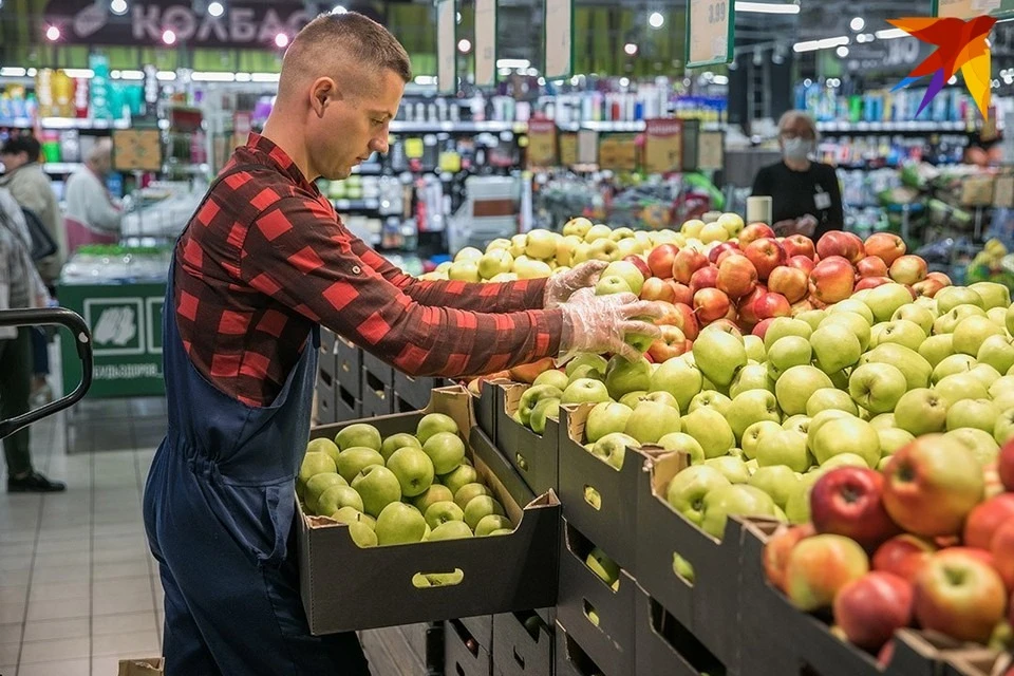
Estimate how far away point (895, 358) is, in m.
2.199
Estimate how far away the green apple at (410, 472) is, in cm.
260.2
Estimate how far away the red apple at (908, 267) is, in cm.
308.2
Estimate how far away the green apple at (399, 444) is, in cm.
274.0
